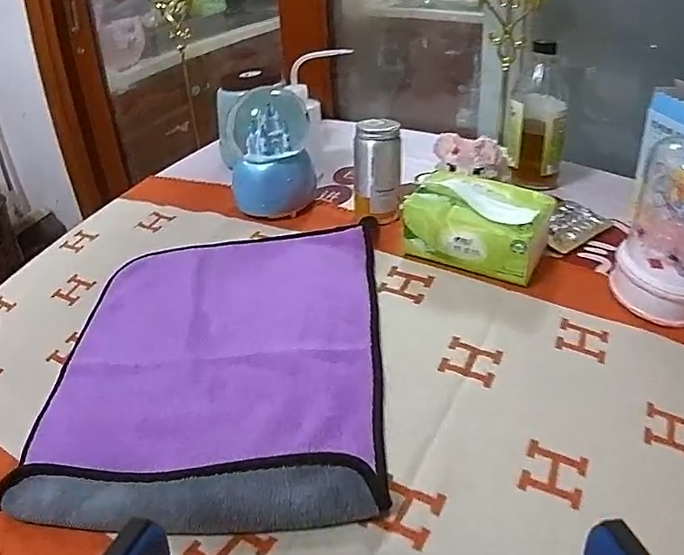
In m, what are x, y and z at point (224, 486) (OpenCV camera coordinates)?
(-0.078, 0.132, 0.319)

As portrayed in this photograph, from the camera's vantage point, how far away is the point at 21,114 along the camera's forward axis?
1407mm

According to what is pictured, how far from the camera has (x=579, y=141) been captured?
0.785 m

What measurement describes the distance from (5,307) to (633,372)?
2.206 feet

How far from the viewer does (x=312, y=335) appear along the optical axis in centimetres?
45.5

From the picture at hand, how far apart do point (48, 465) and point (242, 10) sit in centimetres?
92.5

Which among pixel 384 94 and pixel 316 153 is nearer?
pixel 316 153

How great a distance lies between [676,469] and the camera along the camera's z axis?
12.44 inches

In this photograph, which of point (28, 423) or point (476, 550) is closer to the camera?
point (476, 550)

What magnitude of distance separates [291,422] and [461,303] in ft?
0.655

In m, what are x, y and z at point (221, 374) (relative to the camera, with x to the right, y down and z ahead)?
(-0.100, 0.077, 0.425)

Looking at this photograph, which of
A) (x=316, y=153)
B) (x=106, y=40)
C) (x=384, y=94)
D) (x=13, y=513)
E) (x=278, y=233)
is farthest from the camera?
(x=106, y=40)

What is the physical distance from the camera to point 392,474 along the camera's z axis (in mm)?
341

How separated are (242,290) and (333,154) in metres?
0.355

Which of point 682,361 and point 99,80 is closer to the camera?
point 682,361

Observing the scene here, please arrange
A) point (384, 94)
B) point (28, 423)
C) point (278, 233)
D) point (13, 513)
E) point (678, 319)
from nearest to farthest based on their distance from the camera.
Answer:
point (13, 513) → point (28, 423) → point (678, 319) → point (278, 233) → point (384, 94)

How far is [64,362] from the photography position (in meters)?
0.460

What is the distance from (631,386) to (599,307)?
106 millimetres

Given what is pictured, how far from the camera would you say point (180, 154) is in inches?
50.52

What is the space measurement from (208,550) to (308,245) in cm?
34.6

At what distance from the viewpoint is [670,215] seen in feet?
1.383

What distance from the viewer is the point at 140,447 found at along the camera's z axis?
1.204ft

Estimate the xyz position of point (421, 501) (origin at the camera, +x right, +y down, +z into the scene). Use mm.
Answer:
(51, 145, 321)
